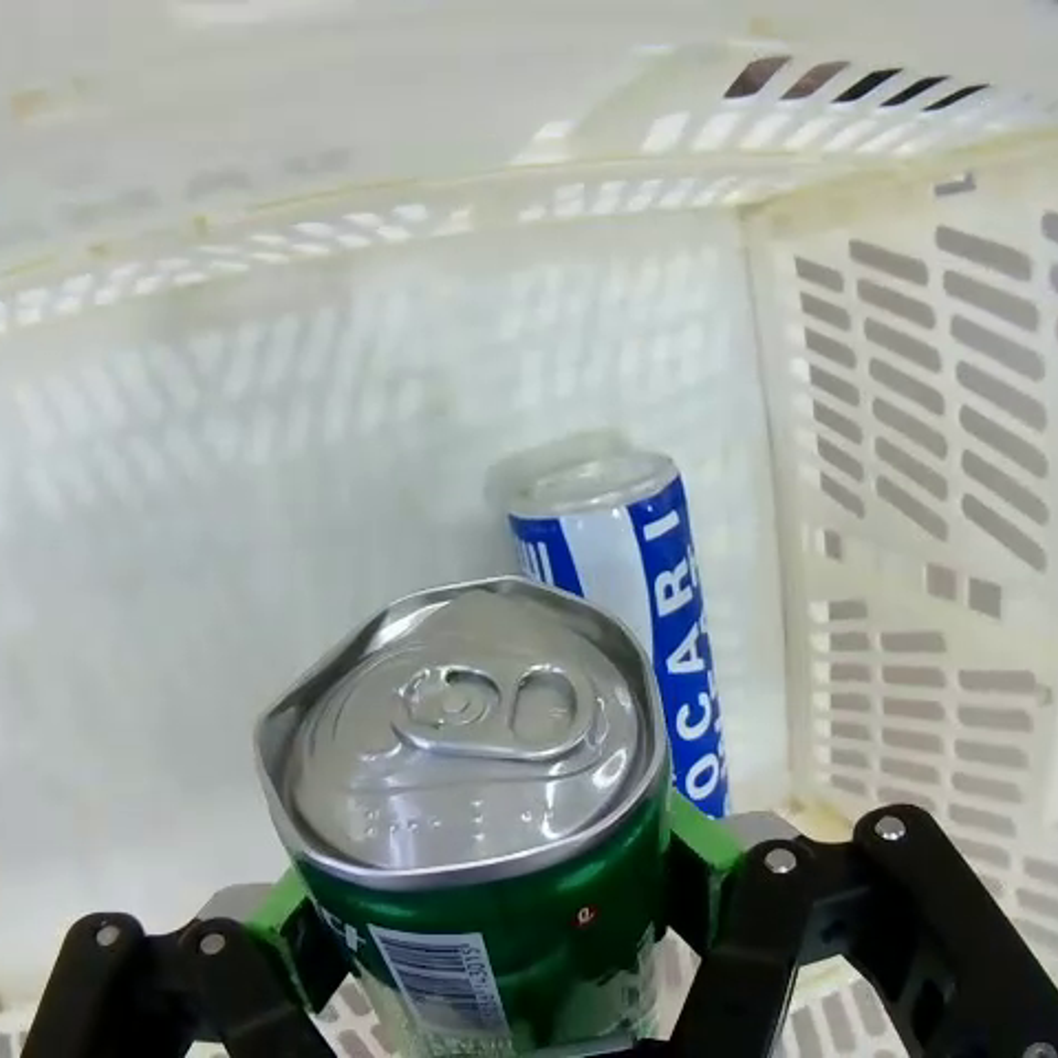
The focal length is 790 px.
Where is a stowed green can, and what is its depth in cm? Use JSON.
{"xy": [463, 770], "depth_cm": 9.9}
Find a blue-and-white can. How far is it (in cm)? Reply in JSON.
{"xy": [600, 523], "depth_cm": 21.3}
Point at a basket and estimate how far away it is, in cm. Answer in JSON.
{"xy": [164, 309], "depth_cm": 20.9}
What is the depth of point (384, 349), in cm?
22.7
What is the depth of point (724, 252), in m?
0.240
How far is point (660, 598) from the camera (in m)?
0.217
